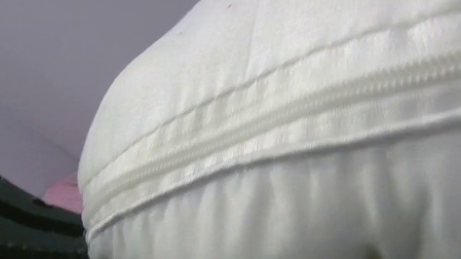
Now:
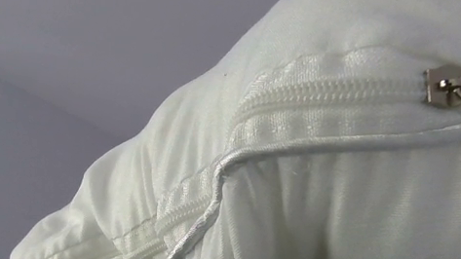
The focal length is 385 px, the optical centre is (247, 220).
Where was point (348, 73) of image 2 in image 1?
moved
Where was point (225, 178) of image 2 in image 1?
moved
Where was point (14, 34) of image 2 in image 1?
out of view
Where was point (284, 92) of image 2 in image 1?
moved
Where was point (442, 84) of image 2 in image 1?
moved
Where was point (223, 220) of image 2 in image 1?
moved
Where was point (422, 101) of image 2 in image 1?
moved
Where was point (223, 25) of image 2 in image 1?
out of view
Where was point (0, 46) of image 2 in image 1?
out of view
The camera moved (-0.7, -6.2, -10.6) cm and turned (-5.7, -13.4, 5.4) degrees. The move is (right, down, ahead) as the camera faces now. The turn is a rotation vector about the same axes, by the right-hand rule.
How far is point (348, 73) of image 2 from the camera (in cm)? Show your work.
In image 1: it moved, so can't triangulate
Depth by eye ≈ 10.2 cm
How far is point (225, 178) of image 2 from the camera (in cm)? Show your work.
In image 1: it moved, so can't triangulate
Depth by eye ≈ 10.1 cm
